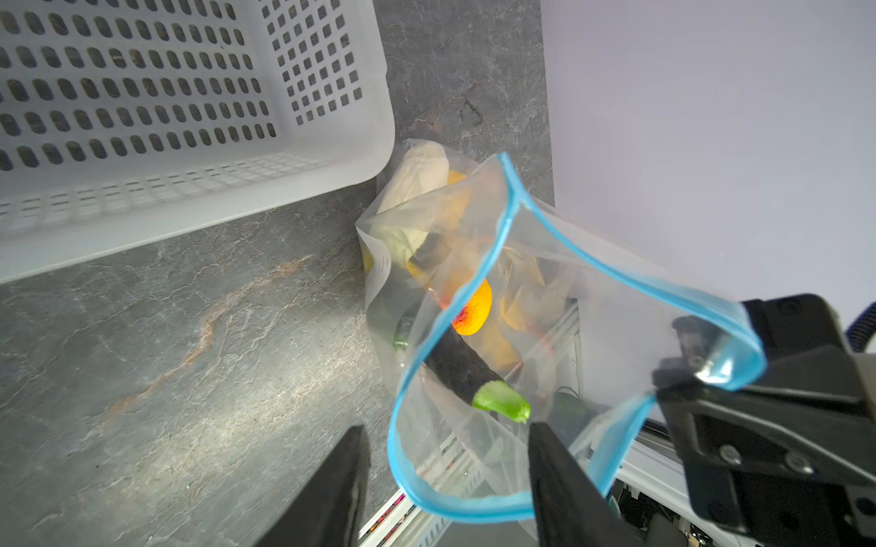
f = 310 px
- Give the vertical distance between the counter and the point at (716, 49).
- about 231 mm
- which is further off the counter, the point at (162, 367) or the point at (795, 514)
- the point at (795, 514)
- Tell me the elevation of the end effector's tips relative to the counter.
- about 233 mm
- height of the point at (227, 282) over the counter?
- about 0 mm
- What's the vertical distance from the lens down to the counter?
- about 296 mm
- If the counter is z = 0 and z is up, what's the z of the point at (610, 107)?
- about 92 mm
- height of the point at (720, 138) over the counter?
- about 242 mm
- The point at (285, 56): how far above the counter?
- about 29 mm
